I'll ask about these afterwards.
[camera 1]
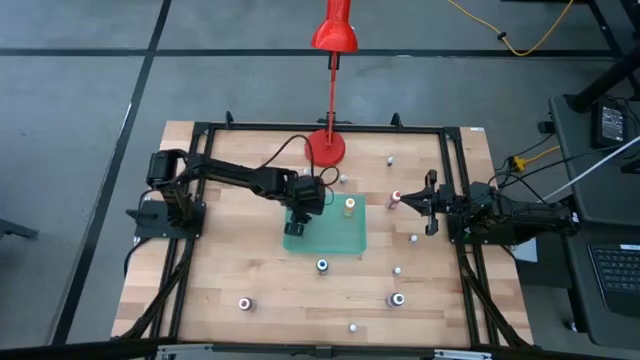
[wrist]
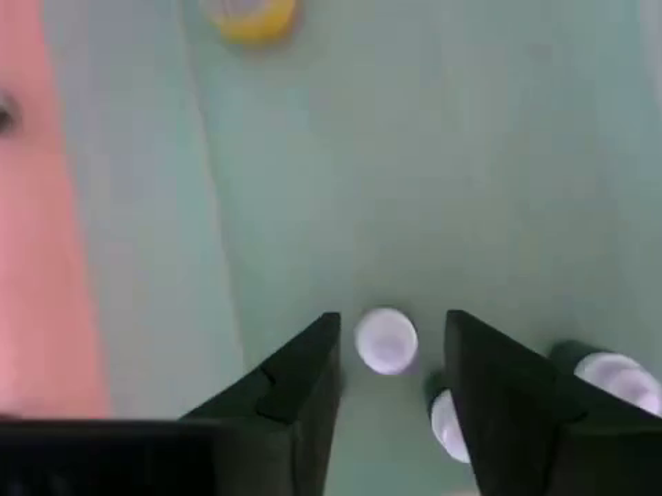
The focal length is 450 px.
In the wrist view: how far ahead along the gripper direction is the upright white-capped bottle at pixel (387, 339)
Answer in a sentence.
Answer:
Moving straight along its axis, the tool tip reaches the level of the upright white-capped bottle at pixel (387, 339) after 2.3 cm.
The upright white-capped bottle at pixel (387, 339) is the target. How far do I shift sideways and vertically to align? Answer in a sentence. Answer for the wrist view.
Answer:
Aiming the tool tip at the upright white-capped bottle at pixel (387, 339) without moving forward requires 0.1 cm to the left and 1.7 cm down.
